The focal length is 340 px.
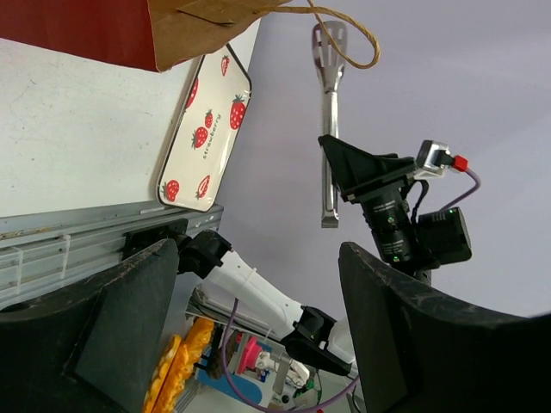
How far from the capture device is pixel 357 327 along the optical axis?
0.116m

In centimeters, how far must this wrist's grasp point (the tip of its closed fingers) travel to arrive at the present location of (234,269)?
50.8

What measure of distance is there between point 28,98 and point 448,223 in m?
0.521

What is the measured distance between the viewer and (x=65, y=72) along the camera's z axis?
39.7 centimetres

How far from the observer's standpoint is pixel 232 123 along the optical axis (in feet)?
2.820

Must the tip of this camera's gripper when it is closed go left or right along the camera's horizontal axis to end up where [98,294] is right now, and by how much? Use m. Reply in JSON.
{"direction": "left", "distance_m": 0.037}

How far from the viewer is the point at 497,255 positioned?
783 mm

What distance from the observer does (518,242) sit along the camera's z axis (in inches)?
30.17

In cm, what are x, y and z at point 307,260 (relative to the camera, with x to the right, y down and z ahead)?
(10.4, 13.7, 92.2)

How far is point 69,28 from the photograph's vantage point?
155 mm

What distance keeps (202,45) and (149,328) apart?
153mm

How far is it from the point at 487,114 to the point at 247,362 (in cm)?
146.4

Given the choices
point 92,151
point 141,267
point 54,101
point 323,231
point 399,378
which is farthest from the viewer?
point 323,231

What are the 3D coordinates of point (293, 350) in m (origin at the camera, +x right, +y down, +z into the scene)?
(0.045, 0.267, 0.640)

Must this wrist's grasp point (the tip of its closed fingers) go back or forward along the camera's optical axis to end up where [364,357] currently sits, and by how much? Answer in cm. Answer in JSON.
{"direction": "back", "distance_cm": 4.1}

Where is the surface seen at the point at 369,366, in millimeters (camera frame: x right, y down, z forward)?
(31, 48, 103)

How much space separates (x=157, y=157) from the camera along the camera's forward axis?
24.42 inches

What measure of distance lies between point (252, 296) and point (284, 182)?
14.58 inches

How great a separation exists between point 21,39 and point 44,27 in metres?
0.022

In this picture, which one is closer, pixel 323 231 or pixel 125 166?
pixel 125 166

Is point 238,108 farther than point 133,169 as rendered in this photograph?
Yes

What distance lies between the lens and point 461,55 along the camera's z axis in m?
0.754

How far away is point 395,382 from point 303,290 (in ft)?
2.872

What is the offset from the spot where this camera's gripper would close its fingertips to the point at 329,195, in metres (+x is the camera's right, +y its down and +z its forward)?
(0.089, -0.036, 0.324)

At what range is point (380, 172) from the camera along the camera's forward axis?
438 mm

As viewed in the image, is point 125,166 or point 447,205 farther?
point 447,205

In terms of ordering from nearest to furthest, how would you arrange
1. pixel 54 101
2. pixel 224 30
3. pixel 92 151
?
pixel 224 30
pixel 54 101
pixel 92 151
